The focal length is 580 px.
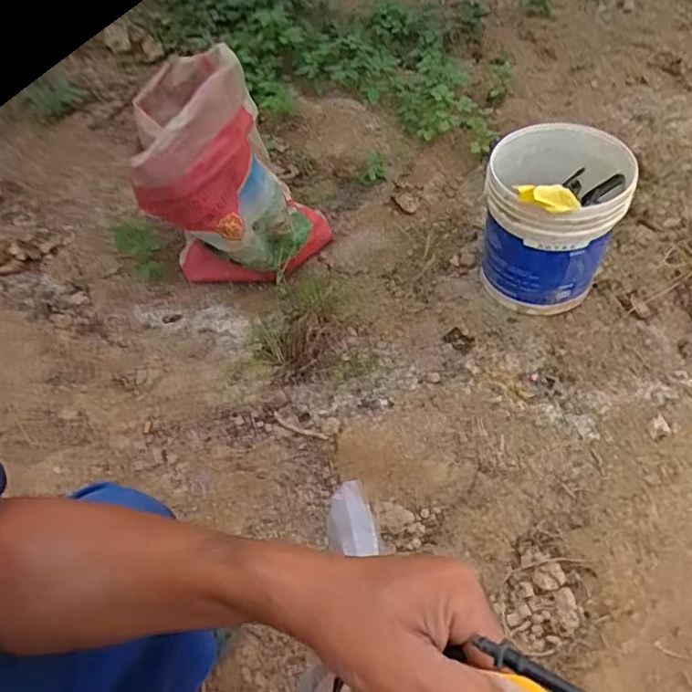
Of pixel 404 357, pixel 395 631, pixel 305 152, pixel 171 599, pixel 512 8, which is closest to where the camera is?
pixel 395 631

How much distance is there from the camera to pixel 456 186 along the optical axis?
1.403m

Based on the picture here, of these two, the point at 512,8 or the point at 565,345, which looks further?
the point at 512,8

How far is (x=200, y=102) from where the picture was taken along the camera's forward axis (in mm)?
842

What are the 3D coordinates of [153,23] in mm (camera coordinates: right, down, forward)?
(-474, -796, 1434)

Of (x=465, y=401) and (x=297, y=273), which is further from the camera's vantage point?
(x=297, y=273)

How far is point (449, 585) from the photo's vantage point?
0.282 metres

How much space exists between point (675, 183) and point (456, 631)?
57.93 inches

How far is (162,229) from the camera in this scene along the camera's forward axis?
1225 millimetres

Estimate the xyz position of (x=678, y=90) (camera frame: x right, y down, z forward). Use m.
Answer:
(0.977, -0.749, 1.707)

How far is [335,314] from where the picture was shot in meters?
1.148

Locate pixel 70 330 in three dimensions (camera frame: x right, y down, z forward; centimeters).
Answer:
(-53.8, -3.1, 113.6)

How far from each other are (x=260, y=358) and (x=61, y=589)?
79.8 centimetres

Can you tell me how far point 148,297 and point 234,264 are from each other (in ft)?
0.611

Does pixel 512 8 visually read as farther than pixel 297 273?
Yes

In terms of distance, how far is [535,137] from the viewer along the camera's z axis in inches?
41.69

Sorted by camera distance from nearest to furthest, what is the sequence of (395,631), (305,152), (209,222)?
(395,631) → (209,222) → (305,152)

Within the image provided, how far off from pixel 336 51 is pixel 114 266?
80.8 centimetres

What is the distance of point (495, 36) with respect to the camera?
189.1 centimetres

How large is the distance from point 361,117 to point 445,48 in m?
0.554

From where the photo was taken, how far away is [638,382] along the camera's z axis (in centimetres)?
106.6

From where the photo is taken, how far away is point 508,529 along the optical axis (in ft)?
3.049

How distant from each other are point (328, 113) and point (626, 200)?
2.604 feet
